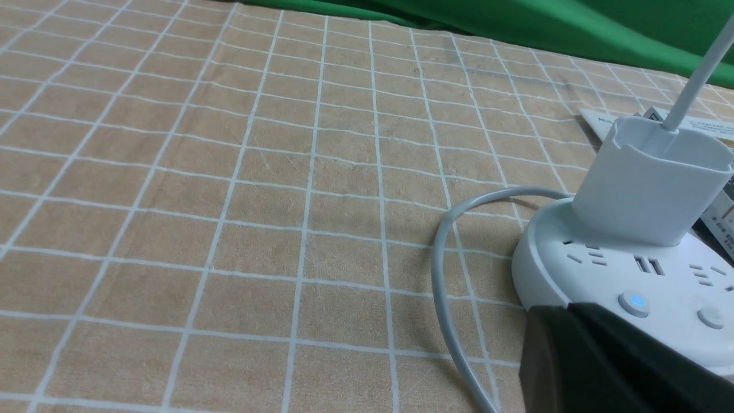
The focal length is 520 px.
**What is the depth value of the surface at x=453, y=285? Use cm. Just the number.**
30.4

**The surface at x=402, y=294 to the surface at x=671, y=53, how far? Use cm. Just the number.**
55.6

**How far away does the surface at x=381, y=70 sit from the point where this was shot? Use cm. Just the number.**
51.9

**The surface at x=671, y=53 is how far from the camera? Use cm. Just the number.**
64.4

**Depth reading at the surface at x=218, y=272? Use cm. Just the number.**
28.4

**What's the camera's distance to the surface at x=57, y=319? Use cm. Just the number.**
24.6

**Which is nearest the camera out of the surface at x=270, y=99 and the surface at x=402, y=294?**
surface at x=402, y=294

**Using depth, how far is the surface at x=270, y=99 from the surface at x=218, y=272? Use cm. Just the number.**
20.1

